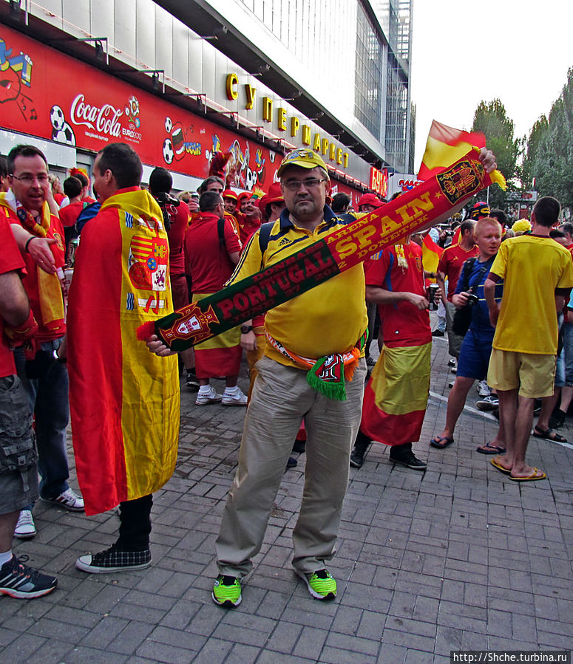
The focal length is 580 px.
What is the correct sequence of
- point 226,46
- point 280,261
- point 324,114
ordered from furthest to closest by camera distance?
point 324,114 > point 226,46 > point 280,261

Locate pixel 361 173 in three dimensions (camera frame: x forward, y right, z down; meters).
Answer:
(44.19, 5.77, -12.11)

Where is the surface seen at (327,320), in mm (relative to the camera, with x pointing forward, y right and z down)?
(2723, 192, -56)

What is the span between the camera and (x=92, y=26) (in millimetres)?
12250

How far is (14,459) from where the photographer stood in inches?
107

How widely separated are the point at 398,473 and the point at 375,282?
59.1 inches

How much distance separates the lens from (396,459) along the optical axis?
470cm

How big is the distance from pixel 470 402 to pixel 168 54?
13.1m

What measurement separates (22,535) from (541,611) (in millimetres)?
2795

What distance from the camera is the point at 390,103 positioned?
6238 cm

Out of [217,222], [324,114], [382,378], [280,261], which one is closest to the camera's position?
[280,261]

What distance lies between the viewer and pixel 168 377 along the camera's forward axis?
9.66ft

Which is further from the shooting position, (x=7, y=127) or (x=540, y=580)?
(x=7, y=127)

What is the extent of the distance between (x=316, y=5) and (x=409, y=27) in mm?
43094

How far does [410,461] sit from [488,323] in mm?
1391

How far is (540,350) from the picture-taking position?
14.7 ft

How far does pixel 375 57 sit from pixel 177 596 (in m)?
55.5

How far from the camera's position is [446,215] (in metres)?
2.65

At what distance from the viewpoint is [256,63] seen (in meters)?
21.8

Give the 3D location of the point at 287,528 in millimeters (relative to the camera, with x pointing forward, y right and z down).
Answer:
(3561, 5, 1212)

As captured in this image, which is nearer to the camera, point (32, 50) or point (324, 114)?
point (32, 50)

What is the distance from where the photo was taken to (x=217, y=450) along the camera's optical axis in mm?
4824

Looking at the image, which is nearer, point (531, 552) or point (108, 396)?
point (108, 396)
